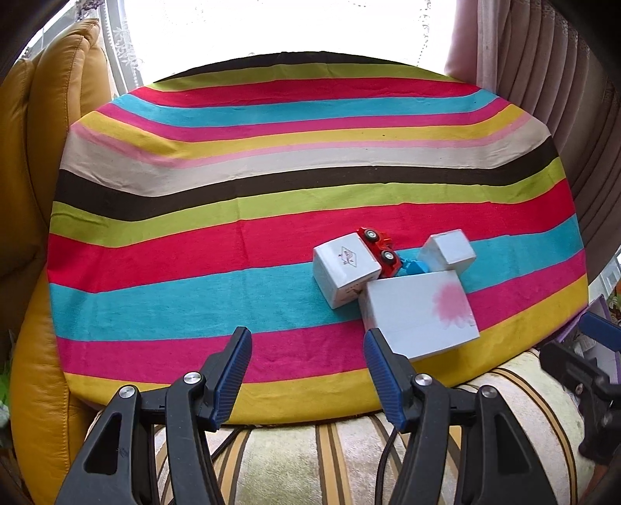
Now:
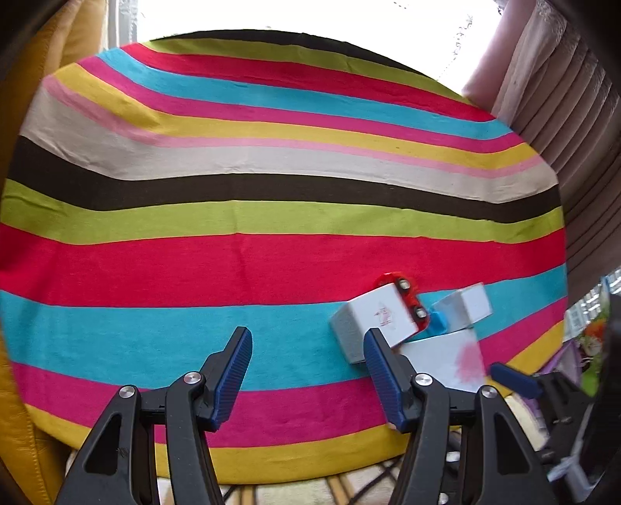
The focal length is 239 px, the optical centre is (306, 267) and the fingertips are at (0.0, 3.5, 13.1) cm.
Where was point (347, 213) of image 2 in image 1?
[332, 193]
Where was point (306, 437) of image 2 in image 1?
[292, 374]
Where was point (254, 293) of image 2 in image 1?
[251, 260]
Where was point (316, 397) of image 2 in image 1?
[302, 338]
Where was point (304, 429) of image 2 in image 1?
[291, 366]
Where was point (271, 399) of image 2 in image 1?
[261, 339]
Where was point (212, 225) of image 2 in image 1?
[221, 218]
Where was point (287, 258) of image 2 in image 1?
[279, 232]
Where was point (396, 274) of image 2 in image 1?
[365, 228]
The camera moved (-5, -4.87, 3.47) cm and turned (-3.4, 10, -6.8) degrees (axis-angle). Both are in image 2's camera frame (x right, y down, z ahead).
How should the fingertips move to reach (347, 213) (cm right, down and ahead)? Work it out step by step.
Match in image 1: (332, 193)
Lens distortion: small
With the camera's turn undone = (332, 193) rotated by (3.4, -10, 6.8) degrees = (300, 179)
Disparity in x = 300 − 347 = -47 px
Pixels from centre = 300 − 306 = -6 px
Depth = (focal length × move right − pixels from centre × move ahead) / disparity = (239 × (-5) − (-6) × 3.47) / (-47) = (-1195 − (-20.82)) / (-47) = -1174.18 / (-47) = 25.0 cm
Right of the camera = (x − centre x) × depth / focal length = (347 − 306) × 25.0 / 239 = 4.3 cm
Down from the camera = (y − centre y) × depth / focal length = (213 − 267) × 25.0 / 239 = -5.6 cm
From the fingertips = (right, down, depth) − fingertips = (4.3, -5.6, 25.0) − (0.0, 3.5, 13.1) = (4.3, -9.1, 11.9) cm
Would closing now pinch that exact spot? no
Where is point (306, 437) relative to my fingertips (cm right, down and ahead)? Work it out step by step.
Match in image 1: (292, 374)
Lens distortion: too large to triangulate
Depth ≈ 13.6 cm
Right of the camera ≈ 0.0 cm
Down from the camera ≈ 11.9 cm
From the fingertips = (right, down, depth) − fingertips = (0.0, 11.9, 13.6) − (0.0, 3.5, 13.1) = (0.0, 8.4, 0.5) cm
Would closing now pinch that exact spot? no
